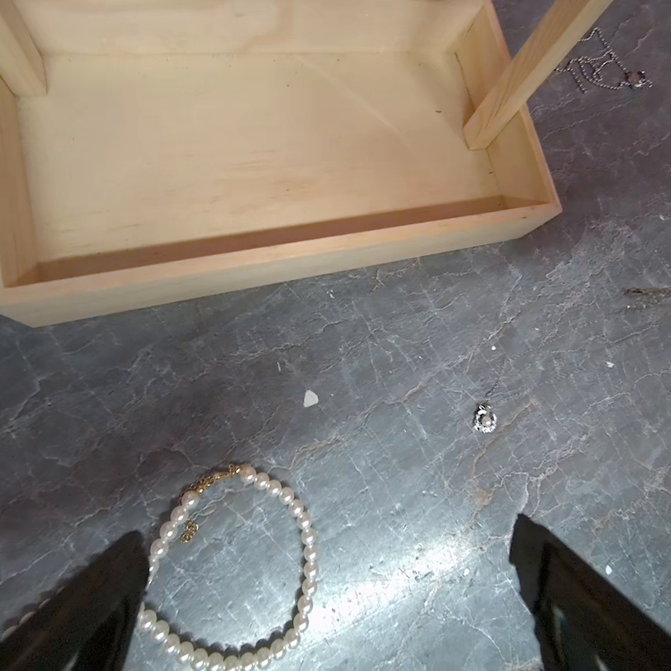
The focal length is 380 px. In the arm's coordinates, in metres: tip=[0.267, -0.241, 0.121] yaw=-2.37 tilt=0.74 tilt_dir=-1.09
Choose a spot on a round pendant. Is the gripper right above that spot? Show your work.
Round pendant: pixel (482, 417)
Going straight down, the gripper lands at: (282, 486)
Error right in the image: about 0.124 m
Error up in the image: about 0.033 m
Image right, in the arm's axes = (cos(yaw), sin(yaw)) = (cos(-2.37), sin(-2.37)) = (-0.717, -0.697)
Image up, in the arm's axes = (-sin(yaw), cos(yaw)) = (0.697, -0.717)
Move = error right * image right + error up * image up = 0.124 * (-0.717, -0.697) + 0.033 * (0.697, -0.717) = (-0.066, -0.110) m
New position = tip + move = (0.267, -0.241) + (-0.066, -0.110) = (0.201, -0.351) m
Length of the move = sqrt((-0.066)^2 + (-0.110)^2) = 0.128 m
Lined up (within 0.02 m)? 0.128 >= 0.02, so no
